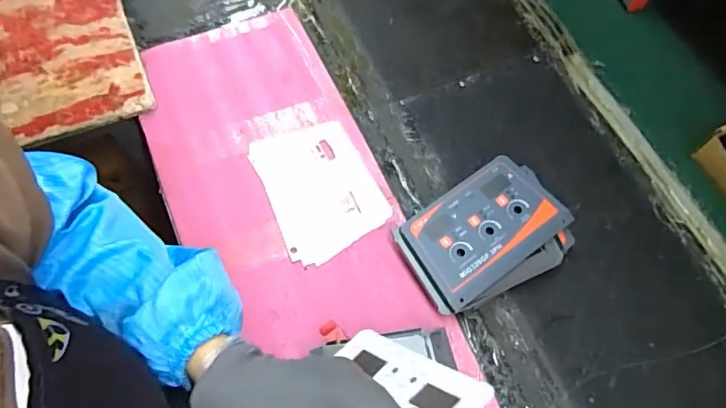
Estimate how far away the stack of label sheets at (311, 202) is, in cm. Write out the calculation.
Edge pixels: (275, 134), (329, 261)
Real size ≈ 18.8 cm
Apparent size = √((329 − 275)² + (261 − 134)²) = 138 px
Focal length ≈ 490 px
Distance from the camera = focal length × real size / apparent size = 490 × 18.8 / 138 = 66.8 cm
